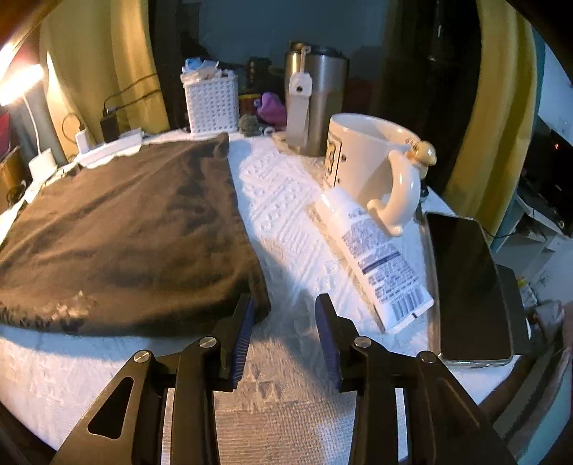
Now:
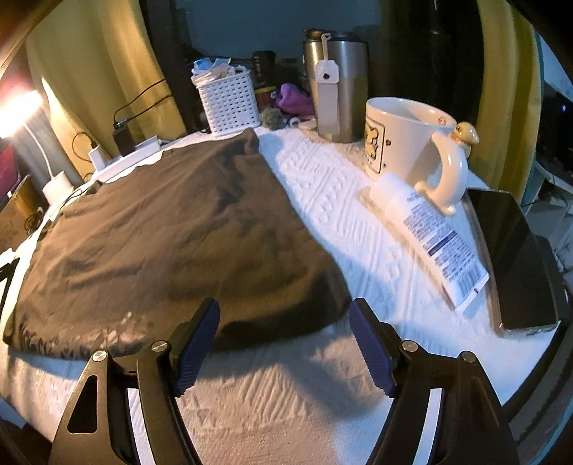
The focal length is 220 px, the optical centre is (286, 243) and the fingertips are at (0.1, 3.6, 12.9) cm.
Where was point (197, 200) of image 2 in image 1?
[156, 195]
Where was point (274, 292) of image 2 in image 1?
[200, 288]
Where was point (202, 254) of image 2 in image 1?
[147, 245]
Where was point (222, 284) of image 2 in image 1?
[158, 275]
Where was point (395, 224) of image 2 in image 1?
[335, 239]
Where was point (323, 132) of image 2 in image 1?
[292, 144]
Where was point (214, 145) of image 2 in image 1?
[187, 145]
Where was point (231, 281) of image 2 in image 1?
[165, 274]
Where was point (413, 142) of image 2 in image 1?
[369, 159]
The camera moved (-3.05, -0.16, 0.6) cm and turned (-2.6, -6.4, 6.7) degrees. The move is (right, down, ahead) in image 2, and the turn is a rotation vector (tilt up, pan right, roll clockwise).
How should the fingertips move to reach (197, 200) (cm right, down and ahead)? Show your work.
Match in image 1: (156, 195)
Lens distortion: too large to triangulate
Depth ≈ 21.3 cm
Right of the camera ≈ -9.3 cm
Down from the camera ≈ -4.4 cm
Offset = (right, down, depth) − fingertips = (-9.3, -4.4, 21.3) − (0.1, 3.6, 12.9) = (-9.4, -8.0, 8.4) cm
Would closing now pinch that exact spot? no
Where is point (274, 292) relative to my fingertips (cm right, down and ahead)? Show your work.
Match in image 1: (200, 288)
Lens distortion: too large to triangulate
Depth ≈ 13.6 cm
Right of the camera = (x − centre x) × depth ÷ focal length = (274 − 286) × 13.6 ÷ 220 = -0.7 cm
Down from the camera = (y − centre y) × depth ÷ focal length = (292 − 243) × 13.6 ÷ 220 = 3.0 cm
Offset = (right, down, depth) − fingertips = (-0.7, 3.0, 13.6) − (0.1, 3.6, 12.9) = (-0.8, -0.6, 0.7) cm
Would closing now pinch that exact spot? maybe
